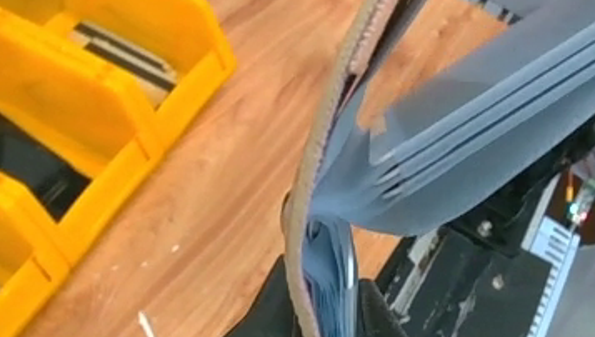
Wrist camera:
The surface at (520, 262) is how far from the camera?
Answer: 612 mm
The surface at (250, 135) is how far from the camera?
Answer: 629 mm
The surface at (55, 207) is how far from the camera?
Answer: 533 mm
The surface at (150, 311) is how far from the camera?
Answer: 509 mm
The surface at (192, 336) is how far from the camera?
Answer: 506 mm
The surface at (120, 117) is how far from the camera?
Answer: 536 mm
